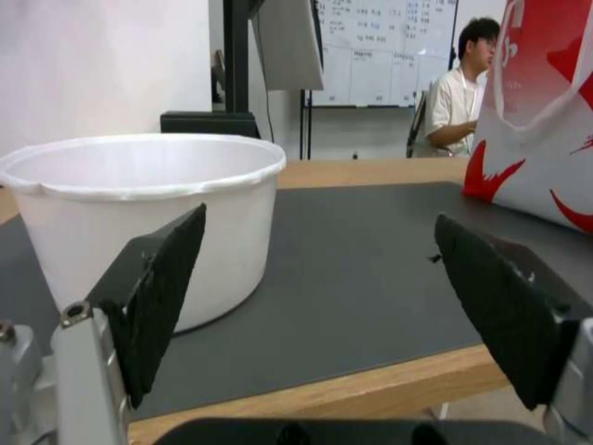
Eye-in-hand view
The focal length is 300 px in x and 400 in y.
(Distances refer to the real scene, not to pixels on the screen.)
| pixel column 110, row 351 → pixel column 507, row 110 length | 57cm |
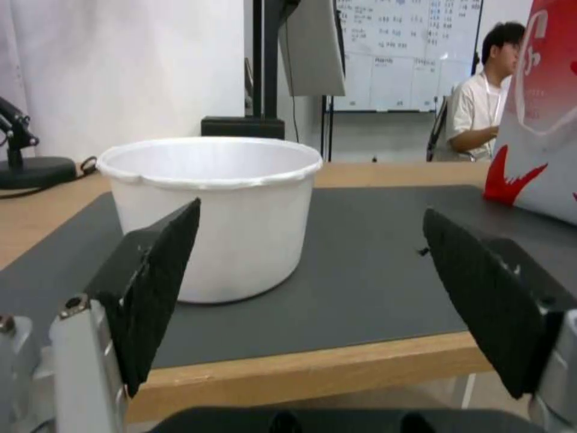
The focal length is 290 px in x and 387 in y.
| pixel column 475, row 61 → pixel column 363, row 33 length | 127cm |
